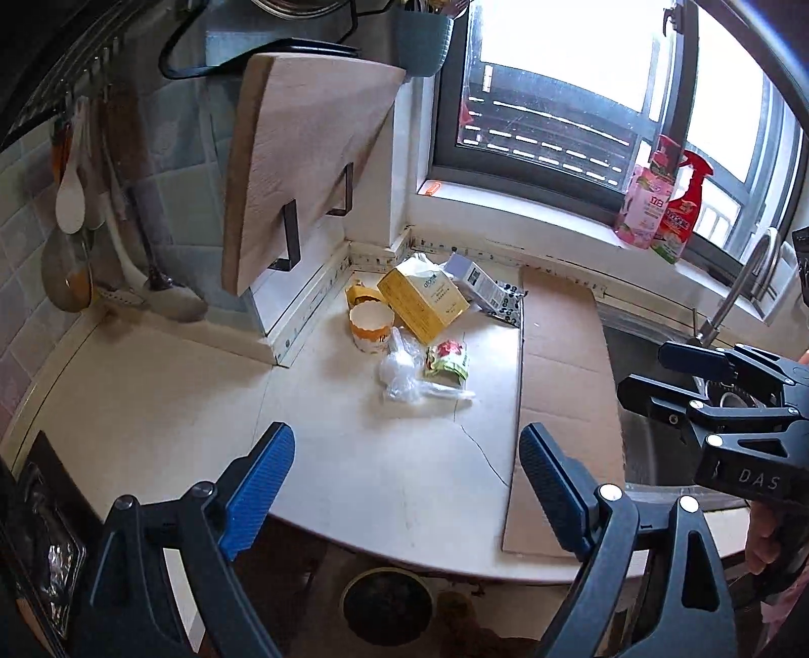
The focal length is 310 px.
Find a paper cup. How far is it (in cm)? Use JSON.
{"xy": [372, 318], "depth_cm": 40.5}
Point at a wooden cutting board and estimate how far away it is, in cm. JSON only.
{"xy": [310, 115], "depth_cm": 19.8}
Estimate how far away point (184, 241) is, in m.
0.292
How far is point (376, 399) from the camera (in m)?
0.378
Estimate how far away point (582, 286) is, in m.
0.565
